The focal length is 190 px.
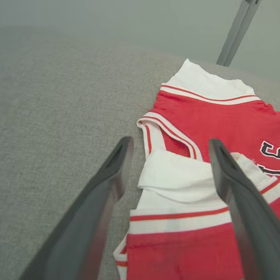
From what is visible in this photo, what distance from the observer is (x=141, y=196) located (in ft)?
0.506

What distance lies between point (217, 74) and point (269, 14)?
464mm

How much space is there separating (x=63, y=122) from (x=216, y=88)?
0.759 feet

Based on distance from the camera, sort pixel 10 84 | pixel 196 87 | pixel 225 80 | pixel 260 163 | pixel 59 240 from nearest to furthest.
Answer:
pixel 59 240 < pixel 260 163 < pixel 10 84 < pixel 196 87 < pixel 225 80

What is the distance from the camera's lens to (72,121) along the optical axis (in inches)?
8.31

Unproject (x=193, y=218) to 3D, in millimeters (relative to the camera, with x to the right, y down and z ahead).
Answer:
(42, 62, 147)

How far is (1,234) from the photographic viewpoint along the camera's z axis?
0.144 m

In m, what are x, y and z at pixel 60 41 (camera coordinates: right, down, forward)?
(-0.137, -0.171, 0.340)

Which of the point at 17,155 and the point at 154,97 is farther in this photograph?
the point at 154,97

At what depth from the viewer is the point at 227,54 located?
665mm

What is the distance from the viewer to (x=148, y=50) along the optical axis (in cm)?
36.6

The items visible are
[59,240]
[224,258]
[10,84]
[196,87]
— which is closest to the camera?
[59,240]

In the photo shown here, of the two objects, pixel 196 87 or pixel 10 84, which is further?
pixel 196 87

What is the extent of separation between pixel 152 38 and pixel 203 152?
58.2 centimetres

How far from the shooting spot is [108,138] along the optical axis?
20.2cm

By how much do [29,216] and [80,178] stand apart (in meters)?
0.044

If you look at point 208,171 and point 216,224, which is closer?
point 216,224

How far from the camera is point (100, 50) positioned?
333 mm

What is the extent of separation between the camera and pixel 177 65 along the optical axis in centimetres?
34.0

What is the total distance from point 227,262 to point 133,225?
0.076m

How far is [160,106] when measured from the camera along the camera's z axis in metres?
0.231

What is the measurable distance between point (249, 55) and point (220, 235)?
74.6 centimetres

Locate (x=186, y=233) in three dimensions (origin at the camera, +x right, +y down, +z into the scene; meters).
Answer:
(0.035, 0.070, 0.140)
